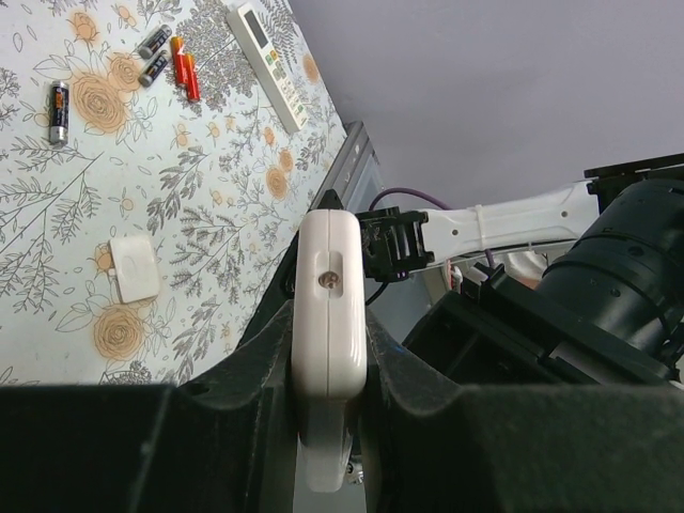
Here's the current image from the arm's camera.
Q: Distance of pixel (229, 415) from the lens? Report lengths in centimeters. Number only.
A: 4.4
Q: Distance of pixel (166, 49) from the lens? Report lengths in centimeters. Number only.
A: 37.2
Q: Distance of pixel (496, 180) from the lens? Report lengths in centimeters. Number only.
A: 74.2
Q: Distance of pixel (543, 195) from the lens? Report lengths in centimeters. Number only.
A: 46.8
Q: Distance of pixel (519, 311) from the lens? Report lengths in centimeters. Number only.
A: 17.2
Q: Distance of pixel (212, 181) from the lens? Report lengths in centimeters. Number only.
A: 40.6
